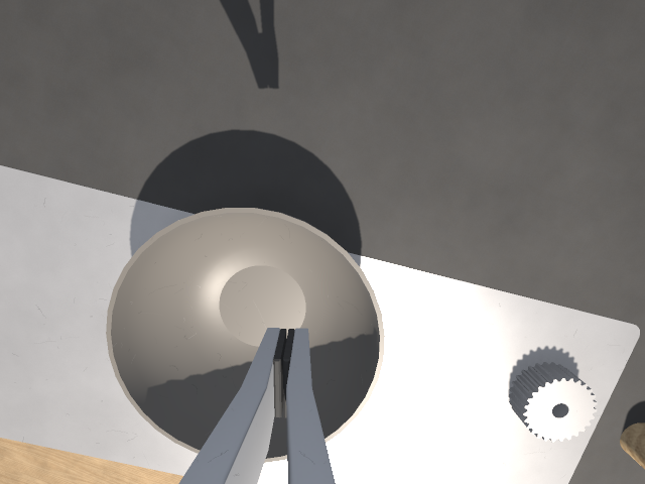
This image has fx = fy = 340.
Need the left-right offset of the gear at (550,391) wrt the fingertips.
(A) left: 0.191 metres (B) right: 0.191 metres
B
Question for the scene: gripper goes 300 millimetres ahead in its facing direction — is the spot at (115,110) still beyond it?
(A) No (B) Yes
A
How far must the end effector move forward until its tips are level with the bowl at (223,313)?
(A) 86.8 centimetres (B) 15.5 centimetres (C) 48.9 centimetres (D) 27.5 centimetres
B
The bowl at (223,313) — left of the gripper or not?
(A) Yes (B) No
A
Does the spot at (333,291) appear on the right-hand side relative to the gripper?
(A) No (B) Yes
B
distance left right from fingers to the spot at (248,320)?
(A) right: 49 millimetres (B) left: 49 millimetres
B
